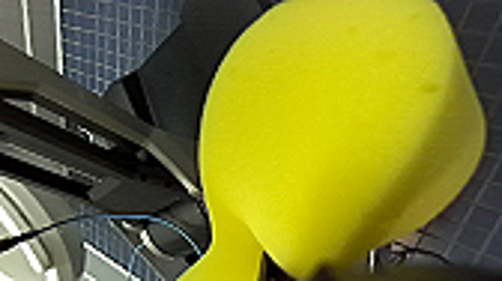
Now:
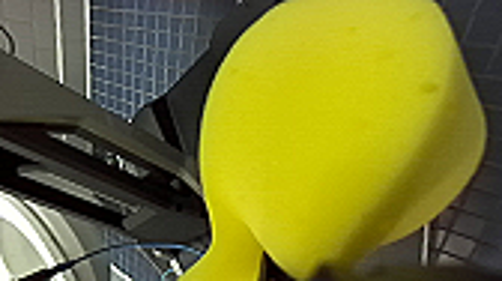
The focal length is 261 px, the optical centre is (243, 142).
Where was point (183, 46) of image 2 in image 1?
[159, 22]
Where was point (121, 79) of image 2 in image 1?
[93, 55]
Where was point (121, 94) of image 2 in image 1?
[91, 70]
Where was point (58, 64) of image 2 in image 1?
[24, 36]
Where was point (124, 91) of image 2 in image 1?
[95, 67]
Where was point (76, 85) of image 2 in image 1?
[45, 60]
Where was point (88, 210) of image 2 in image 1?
[49, 180]
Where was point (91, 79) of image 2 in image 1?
[62, 55]
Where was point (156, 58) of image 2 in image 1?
[131, 34]
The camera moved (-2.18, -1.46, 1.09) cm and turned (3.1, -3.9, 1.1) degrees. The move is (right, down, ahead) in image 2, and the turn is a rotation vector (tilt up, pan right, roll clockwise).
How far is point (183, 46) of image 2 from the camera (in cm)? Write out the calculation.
Same point in image 1: (159, 22)
Lens distortion: small
With the camera's turn undone = (159, 22) rotated by (-3.1, 3.9, -1.1) degrees = (178, 42)
Shift in x = 178 - 183 = -5 px, too small to triangulate
Depth ≈ 79.8 cm
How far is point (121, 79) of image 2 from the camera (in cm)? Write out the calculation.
Same point in image 1: (93, 55)
Lens distortion: small
With the camera's turn undone = (93, 55) rotated by (-3.1, 3.9, -1.1) degrees = (116, 76)
Shift in x = 116 - 121 = -5 px, too small to triangulate
Depth ≈ 97.9 cm
